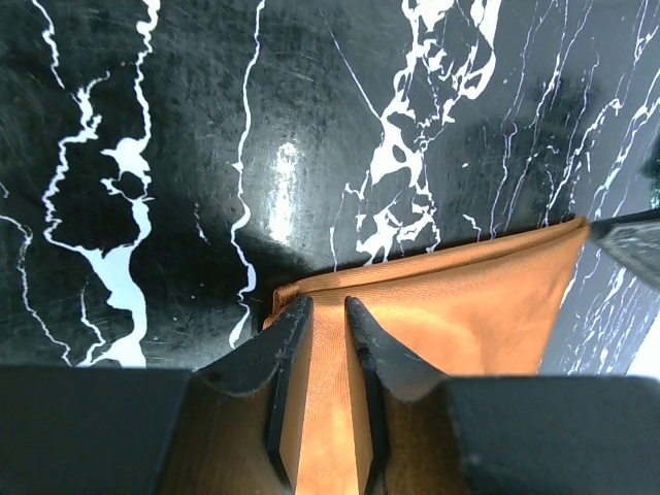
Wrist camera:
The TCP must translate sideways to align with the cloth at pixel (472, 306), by eight centimetres to the right.
